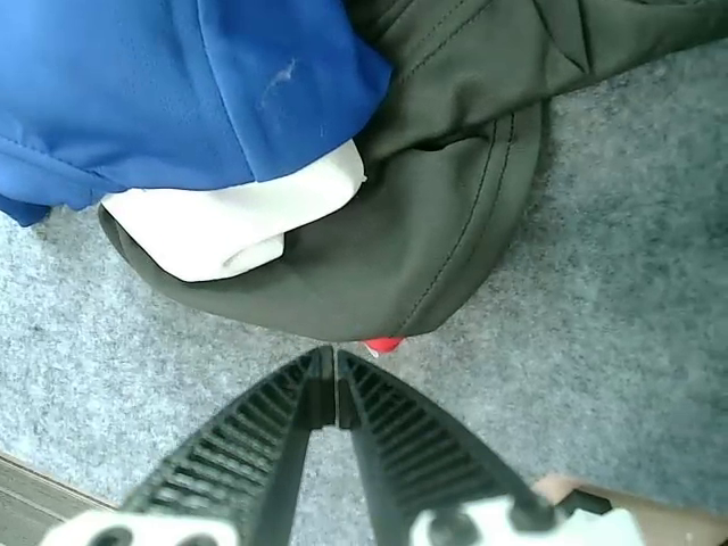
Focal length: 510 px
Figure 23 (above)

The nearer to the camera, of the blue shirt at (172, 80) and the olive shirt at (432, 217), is the blue shirt.
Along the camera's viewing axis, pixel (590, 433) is 20.0 cm out.
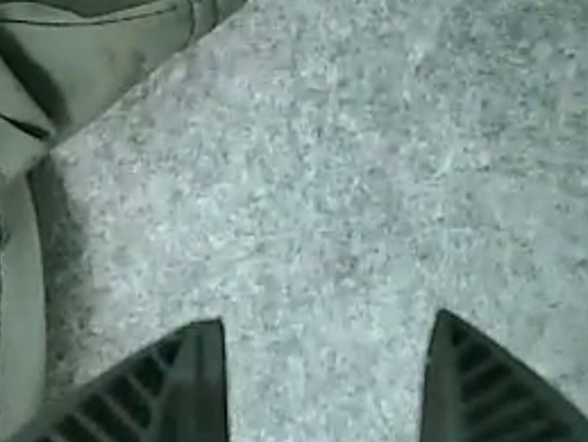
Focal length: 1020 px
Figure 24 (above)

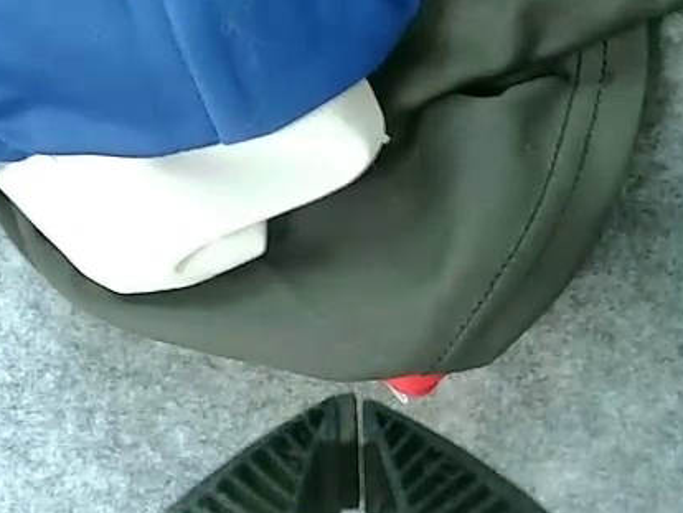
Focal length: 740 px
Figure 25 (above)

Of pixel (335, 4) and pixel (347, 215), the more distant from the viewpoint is pixel (347, 215).
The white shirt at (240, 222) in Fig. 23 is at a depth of 18.0 cm.
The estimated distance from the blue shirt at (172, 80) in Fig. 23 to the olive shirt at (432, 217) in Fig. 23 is 9.2 cm.
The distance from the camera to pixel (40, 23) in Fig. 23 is 13.3 cm.
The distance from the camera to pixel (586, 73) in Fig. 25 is 18.7 cm.
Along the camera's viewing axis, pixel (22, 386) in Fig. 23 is 28.9 cm out.
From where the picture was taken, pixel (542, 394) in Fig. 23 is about 20.5 cm away.
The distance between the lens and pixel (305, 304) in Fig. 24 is 25.0 cm.
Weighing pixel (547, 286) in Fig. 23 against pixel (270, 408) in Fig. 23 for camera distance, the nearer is pixel (270, 408) in Fig. 23.
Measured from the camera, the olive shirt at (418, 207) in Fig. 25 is 18.3 cm away.
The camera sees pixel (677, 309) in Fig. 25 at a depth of 19.2 cm.
